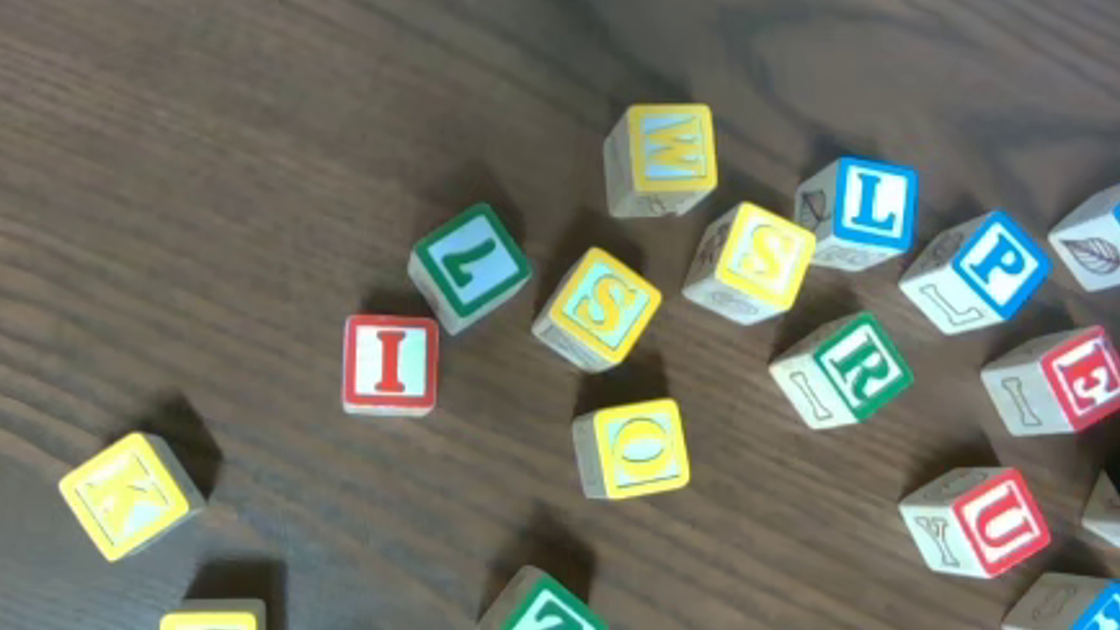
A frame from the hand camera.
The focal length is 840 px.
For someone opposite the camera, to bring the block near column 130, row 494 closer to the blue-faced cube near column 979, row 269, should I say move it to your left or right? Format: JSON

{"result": "left"}

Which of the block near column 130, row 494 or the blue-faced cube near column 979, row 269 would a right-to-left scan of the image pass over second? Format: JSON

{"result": "the block"}

